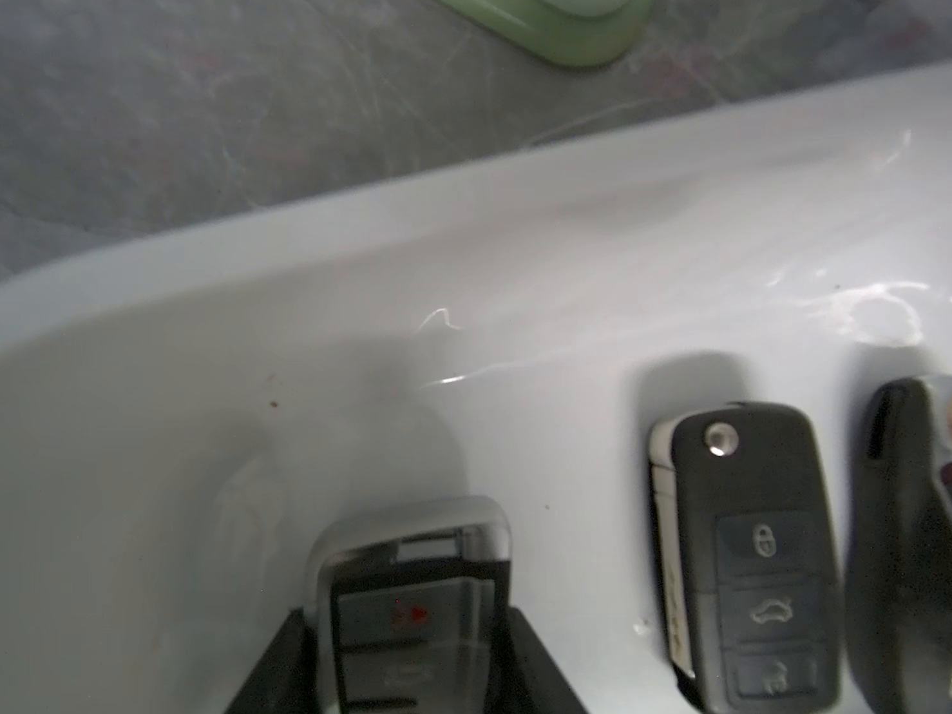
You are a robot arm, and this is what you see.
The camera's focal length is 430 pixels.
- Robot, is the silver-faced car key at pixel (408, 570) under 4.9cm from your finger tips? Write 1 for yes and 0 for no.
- 1
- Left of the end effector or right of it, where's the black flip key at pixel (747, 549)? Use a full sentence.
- Relative to the gripper, the black flip key at pixel (747, 549) is on the right.
